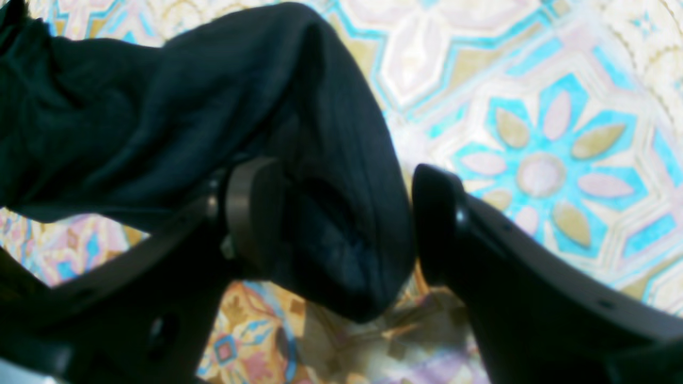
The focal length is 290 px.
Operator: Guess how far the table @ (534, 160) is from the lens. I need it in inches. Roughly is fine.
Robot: 5 in.
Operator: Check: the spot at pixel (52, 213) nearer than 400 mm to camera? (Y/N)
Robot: Y.
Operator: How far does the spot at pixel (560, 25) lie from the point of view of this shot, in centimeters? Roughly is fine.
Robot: 11 cm.
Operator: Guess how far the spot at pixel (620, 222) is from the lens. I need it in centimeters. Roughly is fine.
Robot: 11 cm.
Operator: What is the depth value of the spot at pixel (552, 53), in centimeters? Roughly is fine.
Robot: 11 cm.
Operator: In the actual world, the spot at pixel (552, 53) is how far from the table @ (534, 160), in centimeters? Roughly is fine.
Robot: 4 cm.
